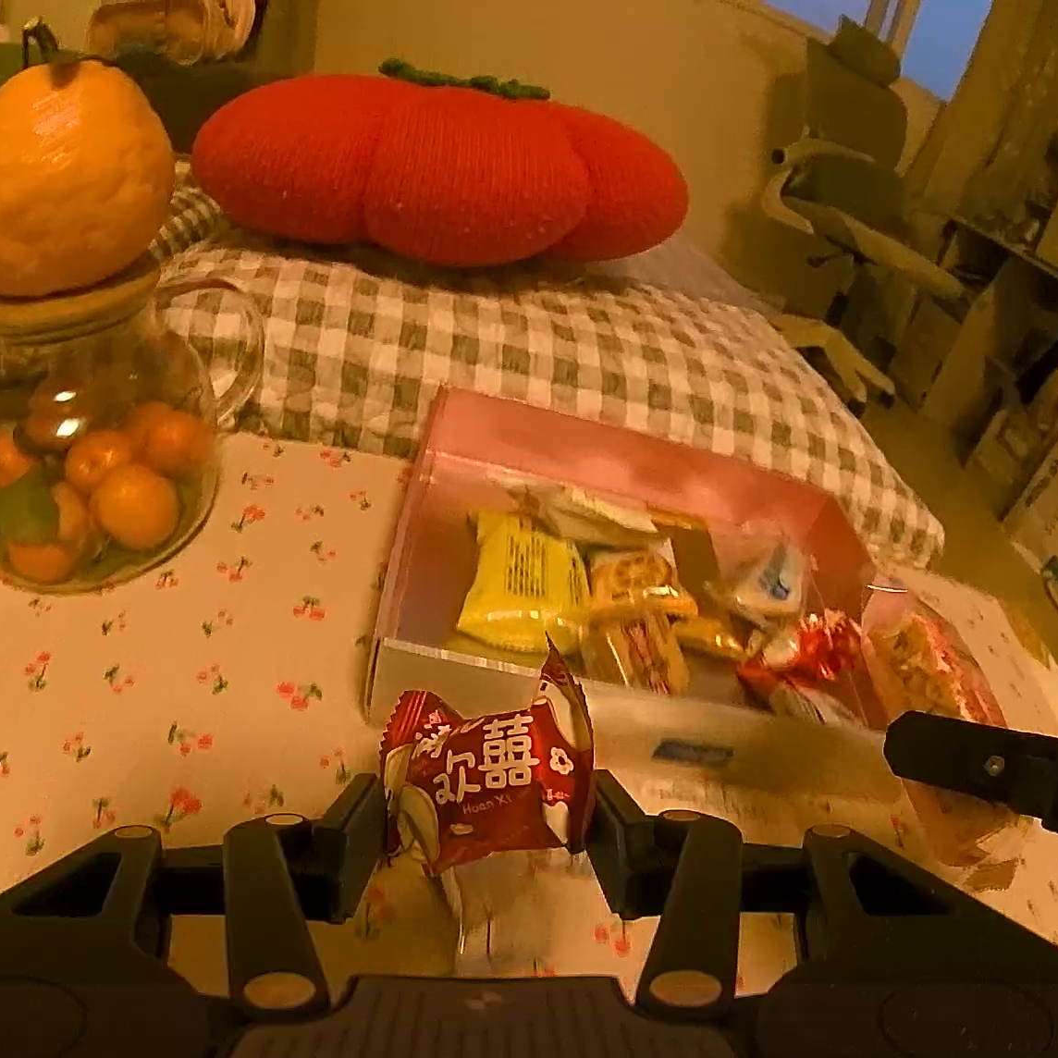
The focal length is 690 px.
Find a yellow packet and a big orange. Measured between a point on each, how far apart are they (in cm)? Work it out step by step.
Yellow packet: at (522, 577), depth ≈ 29.8 cm
Big orange: at (55, 175), depth ≈ 16.1 cm
Difference across the image ≈ 20.8 cm
Depth difference = 29.8 - 16.1 = 13.7 cm
Total distance = sqrt(difference across the image^2 + depth difference^2) = sqrt(20.8^2 + 13.7^2) = 24.9 cm
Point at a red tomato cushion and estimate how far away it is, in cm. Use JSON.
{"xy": [441, 166], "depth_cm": 32.4}
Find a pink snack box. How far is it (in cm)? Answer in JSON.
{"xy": [578, 440], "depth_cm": 38.4}
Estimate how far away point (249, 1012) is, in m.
0.056
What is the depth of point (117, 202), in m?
0.185
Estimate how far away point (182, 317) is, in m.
0.337
